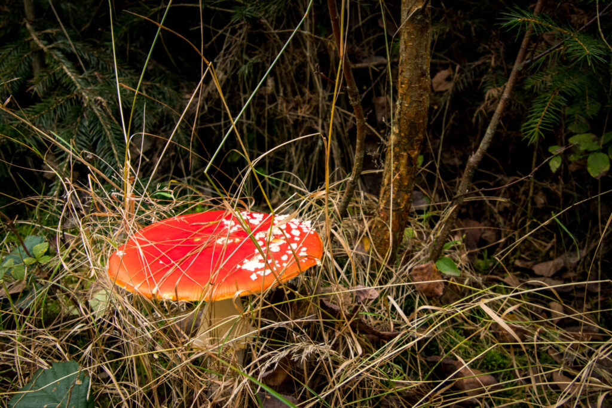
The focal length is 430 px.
[request] Estimate the distance that separates the mushroom stem @ (224, 327) and the red mushroom cap @ (214, 254). Don't use digits.
[reply] Three inches
[request] What is the real-world size of the red mushroom cap @ (214, 254) at its longest? Don't use digits.
[reply] Six inches
[request] How far is the mushroom stem @ (224, 327) from where the picture was taken? Don't use digits.
[reply] Thirteen inches
